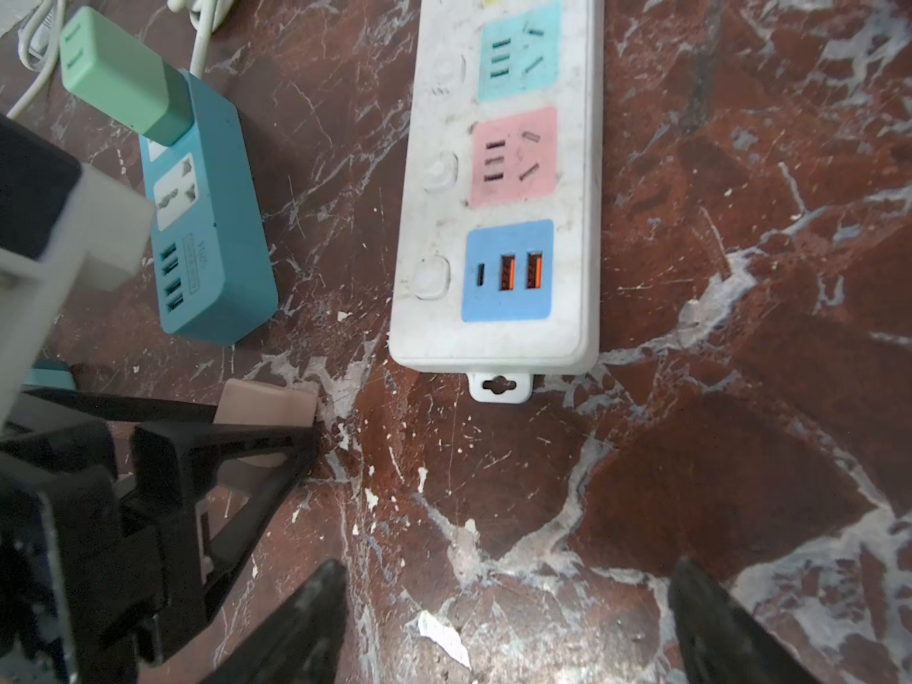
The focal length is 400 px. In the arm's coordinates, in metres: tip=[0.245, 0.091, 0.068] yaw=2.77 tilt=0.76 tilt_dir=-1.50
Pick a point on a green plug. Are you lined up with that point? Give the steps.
Green plug: at (121, 85)
Where the gripper would land if lowered vertically: (560, 526)
Error right in the picture ≈ -0.201 m
Error up in the picture ≈ 0.194 m
Picture right, in the arm's axes = (cos(yaw), sin(yaw)) = (cos(2.77), sin(2.77)) = (-0.932, 0.363)
Picture up, in the arm's axes = (-sin(yaw), cos(yaw)) = (-0.363, -0.932)
Move = error right * picture right + error up * picture up = -0.201 * (-0.932, 0.363) + 0.194 * (-0.363, -0.932) = (0.117, -0.254) m
Target = tip + move = (0.245, 0.091) + (0.117, -0.254) = (0.362, -0.163) m
Length of the move = sqrt(0.117^2 + (-0.254)^2) = 0.280 m
Lined up (within 0.02 m)? 0.280 >= 0.02, so no
